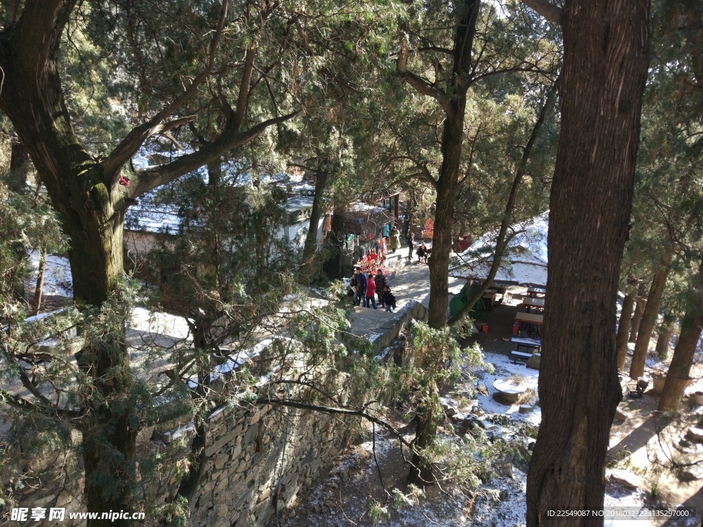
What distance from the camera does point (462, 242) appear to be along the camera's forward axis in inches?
550

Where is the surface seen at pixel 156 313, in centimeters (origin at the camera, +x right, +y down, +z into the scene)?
(-202, 52, 513)

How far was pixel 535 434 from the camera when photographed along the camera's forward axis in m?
6.37

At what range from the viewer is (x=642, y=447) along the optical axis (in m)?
10.1

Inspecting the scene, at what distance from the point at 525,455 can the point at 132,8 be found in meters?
7.46

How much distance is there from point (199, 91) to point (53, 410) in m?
4.52

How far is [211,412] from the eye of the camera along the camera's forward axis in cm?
550

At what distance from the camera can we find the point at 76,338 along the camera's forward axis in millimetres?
3654

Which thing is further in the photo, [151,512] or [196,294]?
[196,294]

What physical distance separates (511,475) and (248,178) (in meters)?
6.75

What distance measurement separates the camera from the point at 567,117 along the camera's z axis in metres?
3.88

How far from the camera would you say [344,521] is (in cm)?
735

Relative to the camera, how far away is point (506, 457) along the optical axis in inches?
364

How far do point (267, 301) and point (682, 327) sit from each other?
22.4ft

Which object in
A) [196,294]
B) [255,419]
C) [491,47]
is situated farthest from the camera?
[491,47]

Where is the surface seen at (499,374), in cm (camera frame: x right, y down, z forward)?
(375, 281, 1256)

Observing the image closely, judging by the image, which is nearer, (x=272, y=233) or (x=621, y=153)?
(x=621, y=153)

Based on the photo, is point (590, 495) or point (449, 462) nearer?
point (590, 495)

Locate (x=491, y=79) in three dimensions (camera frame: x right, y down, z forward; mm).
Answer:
(2433, -3198, 8633)

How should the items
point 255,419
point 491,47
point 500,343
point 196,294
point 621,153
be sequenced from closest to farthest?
point 621,153 → point 196,294 → point 255,419 → point 491,47 → point 500,343

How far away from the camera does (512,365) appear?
519 inches

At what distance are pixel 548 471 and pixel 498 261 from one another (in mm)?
5144

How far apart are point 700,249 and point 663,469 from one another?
11.2 ft
